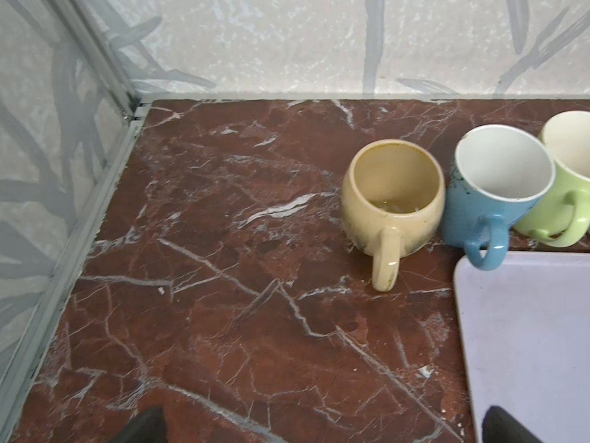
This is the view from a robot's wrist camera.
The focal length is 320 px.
### Sweeping a sheet leftward across the whole view, which ends up covered first: the blue mug located at column 504, row 167 or the handle located at column 386, row 256?
the blue mug

### To move the view from the cream mug located at column 392, row 186 over to the blue mug located at column 504, row 167, should the frame pan left or right?
right

### Pulling the handle located at column 386, row 256 toward the side edge of the photo it's closest to: left or right?
right

